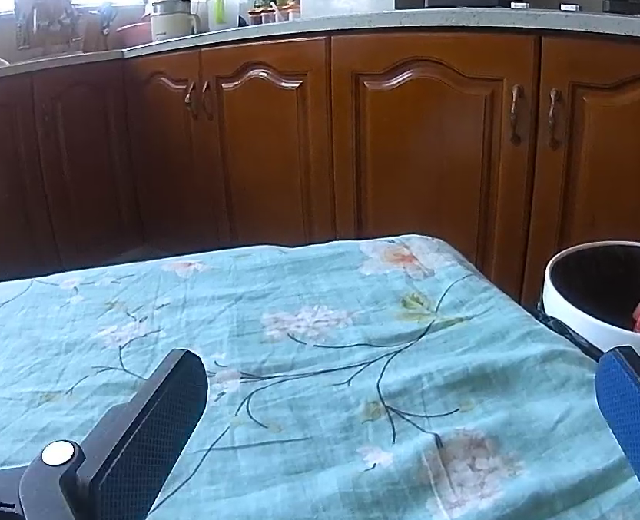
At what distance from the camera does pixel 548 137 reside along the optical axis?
2.726ft

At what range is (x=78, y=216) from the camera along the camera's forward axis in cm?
139.8

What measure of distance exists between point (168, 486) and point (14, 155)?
4.235ft

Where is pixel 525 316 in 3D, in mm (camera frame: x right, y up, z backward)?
(177, -52, -392)

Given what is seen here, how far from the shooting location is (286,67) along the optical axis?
44.65 inches

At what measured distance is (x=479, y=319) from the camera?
401mm

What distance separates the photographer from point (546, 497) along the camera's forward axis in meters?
0.226

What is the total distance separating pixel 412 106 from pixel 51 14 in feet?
5.173

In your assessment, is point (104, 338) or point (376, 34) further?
point (376, 34)

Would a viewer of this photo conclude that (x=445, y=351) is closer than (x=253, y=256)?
Yes

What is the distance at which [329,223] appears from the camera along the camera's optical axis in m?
1.224

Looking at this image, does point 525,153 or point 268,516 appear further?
point 525,153

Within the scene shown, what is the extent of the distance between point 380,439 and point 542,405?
0.112 m

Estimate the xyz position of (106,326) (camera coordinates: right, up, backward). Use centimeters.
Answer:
(-21.1, -6.7, -43.8)

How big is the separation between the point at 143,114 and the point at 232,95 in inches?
18.03

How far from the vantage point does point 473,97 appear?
893mm

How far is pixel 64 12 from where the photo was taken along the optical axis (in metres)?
1.591

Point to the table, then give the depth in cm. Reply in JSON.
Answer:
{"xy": [317, 381], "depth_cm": 34.9}
